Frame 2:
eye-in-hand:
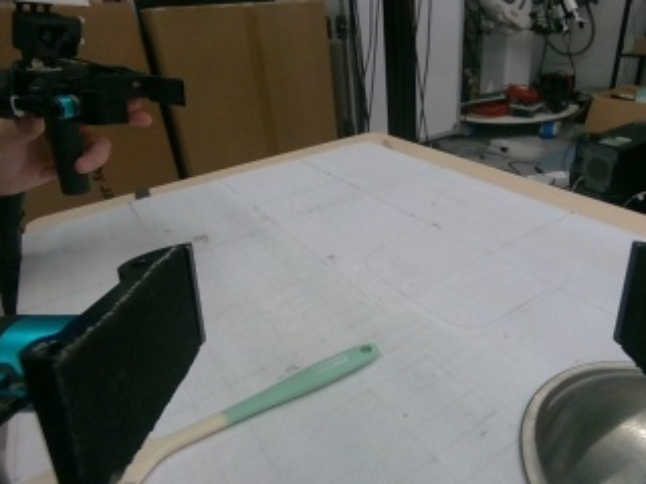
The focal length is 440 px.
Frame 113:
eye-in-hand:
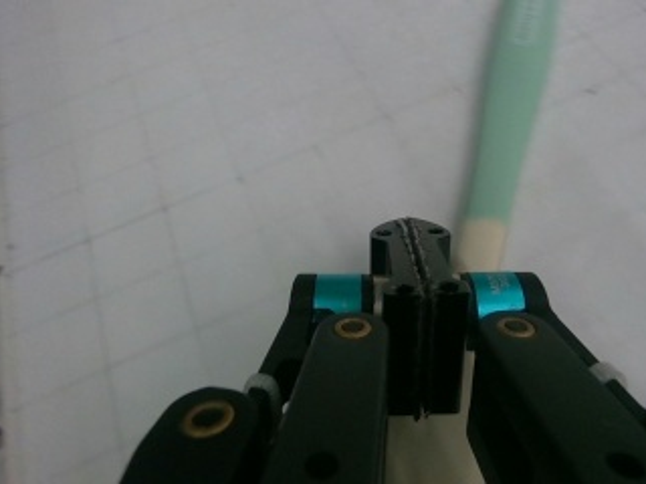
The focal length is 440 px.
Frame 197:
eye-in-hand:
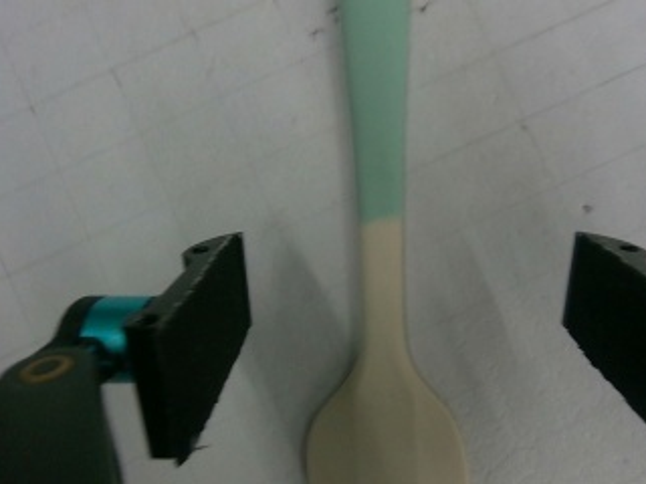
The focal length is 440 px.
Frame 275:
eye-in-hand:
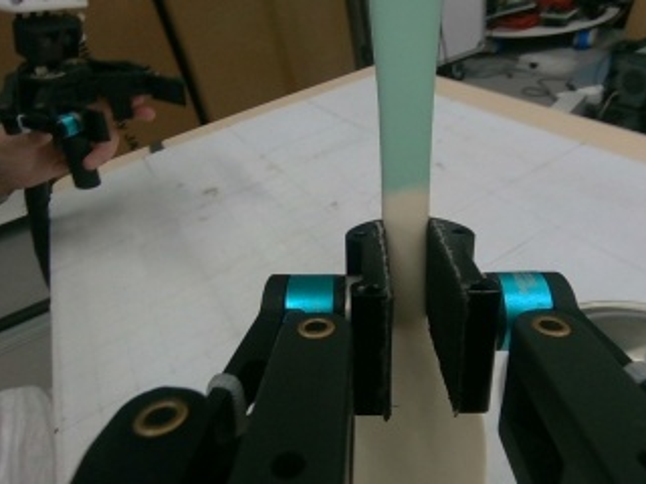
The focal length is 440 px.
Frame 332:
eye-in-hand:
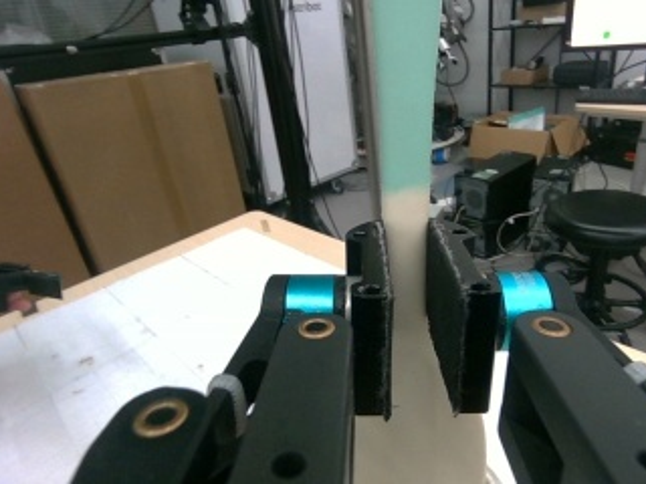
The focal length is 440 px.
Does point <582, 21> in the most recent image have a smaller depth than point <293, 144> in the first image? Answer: Yes
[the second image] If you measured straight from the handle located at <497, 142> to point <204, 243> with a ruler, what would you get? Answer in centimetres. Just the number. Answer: 8.7
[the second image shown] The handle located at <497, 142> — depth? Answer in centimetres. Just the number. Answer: 12.2
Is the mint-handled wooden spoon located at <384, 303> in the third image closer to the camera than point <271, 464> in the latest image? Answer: No
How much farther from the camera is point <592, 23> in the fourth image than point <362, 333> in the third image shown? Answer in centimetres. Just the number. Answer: 239.9
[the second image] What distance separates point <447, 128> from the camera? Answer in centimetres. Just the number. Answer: 12.7
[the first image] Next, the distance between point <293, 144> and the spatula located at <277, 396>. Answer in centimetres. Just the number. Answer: 195.3
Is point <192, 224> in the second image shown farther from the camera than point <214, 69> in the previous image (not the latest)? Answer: No
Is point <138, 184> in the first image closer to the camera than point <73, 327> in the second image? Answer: No
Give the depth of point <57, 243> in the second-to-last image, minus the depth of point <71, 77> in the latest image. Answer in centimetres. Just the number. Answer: -137.5
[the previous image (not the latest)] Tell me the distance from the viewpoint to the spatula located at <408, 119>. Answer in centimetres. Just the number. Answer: 8.8
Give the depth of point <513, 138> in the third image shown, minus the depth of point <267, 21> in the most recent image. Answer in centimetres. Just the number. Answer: -131.5
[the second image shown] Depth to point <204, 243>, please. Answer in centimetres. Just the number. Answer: 12.4
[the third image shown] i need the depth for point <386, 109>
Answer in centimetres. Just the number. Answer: 11.4
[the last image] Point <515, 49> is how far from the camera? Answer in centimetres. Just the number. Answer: 325.0
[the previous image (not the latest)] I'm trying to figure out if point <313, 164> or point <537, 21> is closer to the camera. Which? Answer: point <313, 164>
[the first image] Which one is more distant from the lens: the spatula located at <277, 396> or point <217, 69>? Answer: point <217, 69>
